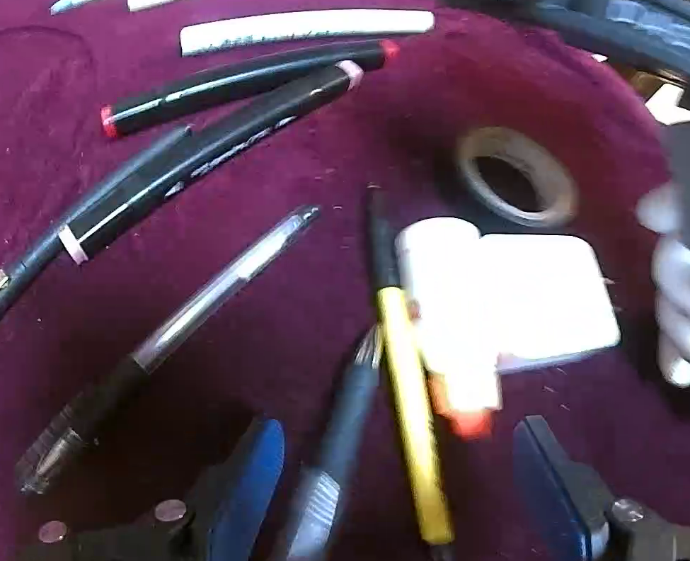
Quick one: depth of the yellow pen at (411,398)?
=> 132 millimetres
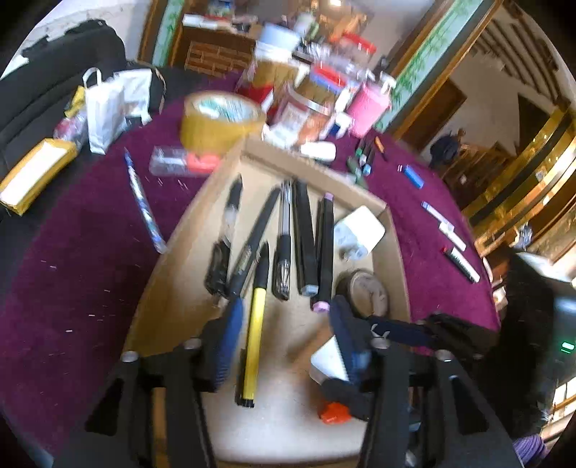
Quick one: depth of the yellow pen at (254,342)?
=> 144 millimetres
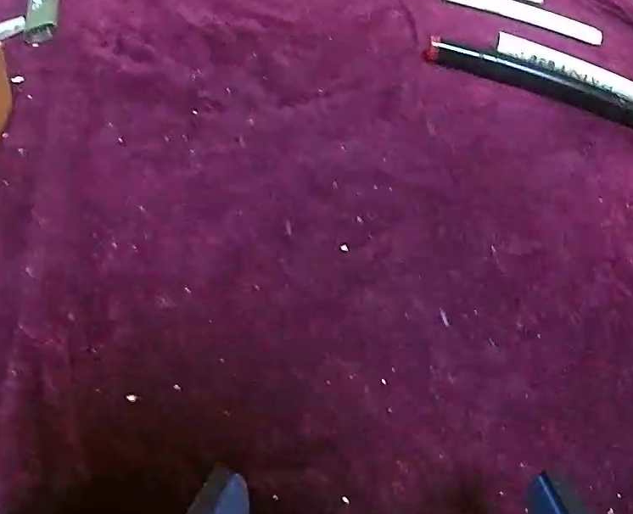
Quick one: depth of point (170,109)?
=> 217 millimetres
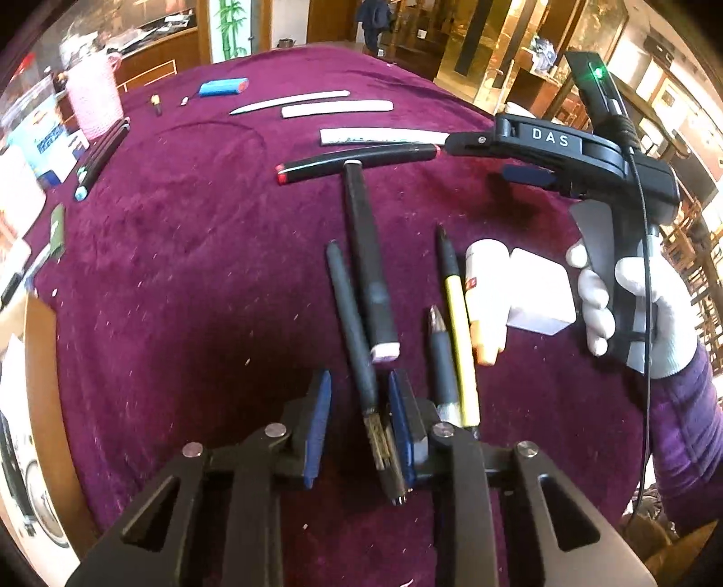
Quick one: depth of the white paint marker at (380,137)?
=> 220 millimetres
